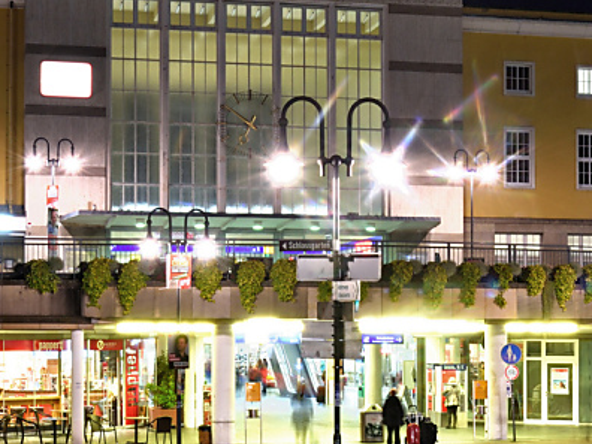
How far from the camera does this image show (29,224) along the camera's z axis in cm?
4634

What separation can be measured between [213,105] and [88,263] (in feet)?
49.3

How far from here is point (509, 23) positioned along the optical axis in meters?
49.0

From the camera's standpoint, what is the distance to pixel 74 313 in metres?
34.2

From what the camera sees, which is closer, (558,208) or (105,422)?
(105,422)

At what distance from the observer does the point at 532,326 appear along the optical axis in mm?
36921

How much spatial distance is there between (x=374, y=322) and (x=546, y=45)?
17.8 metres

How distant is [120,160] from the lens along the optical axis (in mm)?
47005

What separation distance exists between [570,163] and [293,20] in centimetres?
1108

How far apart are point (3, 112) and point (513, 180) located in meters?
17.3

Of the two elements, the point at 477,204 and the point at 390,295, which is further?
the point at 477,204

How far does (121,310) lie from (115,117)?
14057 mm

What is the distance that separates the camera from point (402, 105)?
48114mm

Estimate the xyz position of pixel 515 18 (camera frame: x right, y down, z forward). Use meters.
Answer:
(7.69, -7.16, 49.12)

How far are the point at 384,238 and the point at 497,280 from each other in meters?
13.2

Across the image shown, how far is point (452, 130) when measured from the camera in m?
48.3

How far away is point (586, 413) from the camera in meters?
39.6

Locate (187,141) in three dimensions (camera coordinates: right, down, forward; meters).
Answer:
(-3.56, -2.68, 47.44)

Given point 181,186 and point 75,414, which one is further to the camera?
point 181,186

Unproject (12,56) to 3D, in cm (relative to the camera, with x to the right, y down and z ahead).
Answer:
(-908, -535, 4677)

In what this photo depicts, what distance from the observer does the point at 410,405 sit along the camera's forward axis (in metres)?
39.4
